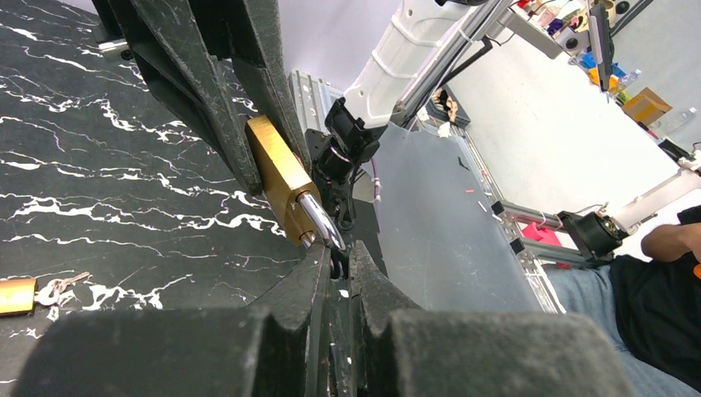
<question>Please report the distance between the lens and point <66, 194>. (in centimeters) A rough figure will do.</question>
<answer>39cm</answer>
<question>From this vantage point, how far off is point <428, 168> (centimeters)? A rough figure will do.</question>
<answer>84cm</answer>
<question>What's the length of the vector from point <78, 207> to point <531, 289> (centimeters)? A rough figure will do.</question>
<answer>79cm</answer>
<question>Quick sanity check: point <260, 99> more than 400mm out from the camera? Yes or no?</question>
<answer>no</answer>
